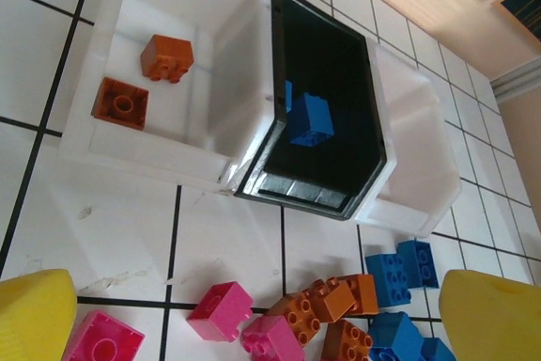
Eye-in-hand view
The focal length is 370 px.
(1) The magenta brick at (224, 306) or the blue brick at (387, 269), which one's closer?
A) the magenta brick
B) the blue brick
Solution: A)
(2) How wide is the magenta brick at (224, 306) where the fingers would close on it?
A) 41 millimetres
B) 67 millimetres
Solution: A)
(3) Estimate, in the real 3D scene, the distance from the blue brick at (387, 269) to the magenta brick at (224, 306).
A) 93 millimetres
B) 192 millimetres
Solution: B)
